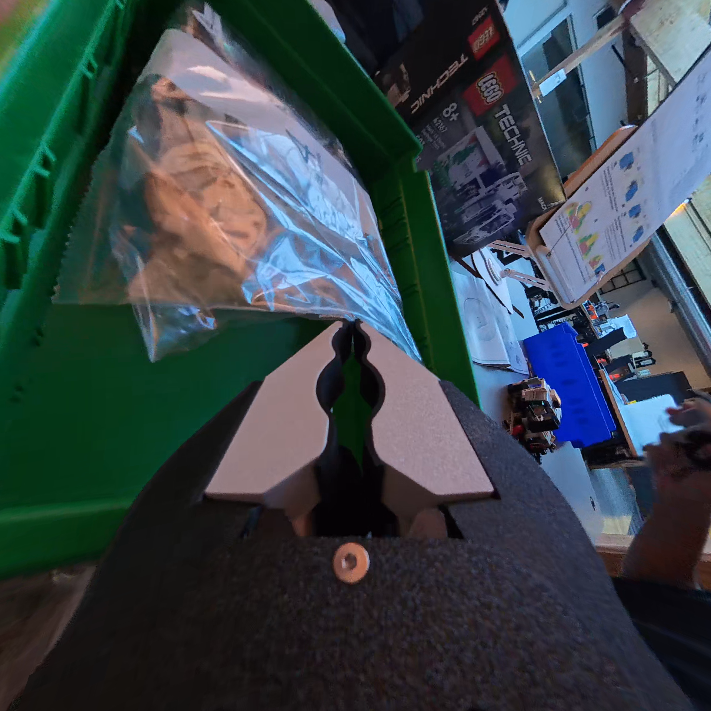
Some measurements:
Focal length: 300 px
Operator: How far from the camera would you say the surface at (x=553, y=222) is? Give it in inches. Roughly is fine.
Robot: around 22 in
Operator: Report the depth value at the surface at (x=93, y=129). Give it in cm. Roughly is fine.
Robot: around 12 cm
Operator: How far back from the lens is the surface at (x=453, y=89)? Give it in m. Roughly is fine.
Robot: around 0.28 m
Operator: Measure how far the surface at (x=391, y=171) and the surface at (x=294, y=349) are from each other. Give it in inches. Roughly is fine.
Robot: around 8 in
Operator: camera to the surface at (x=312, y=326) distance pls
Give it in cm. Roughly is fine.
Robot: around 24 cm
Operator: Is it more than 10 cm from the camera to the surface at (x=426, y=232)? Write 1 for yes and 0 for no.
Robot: 1
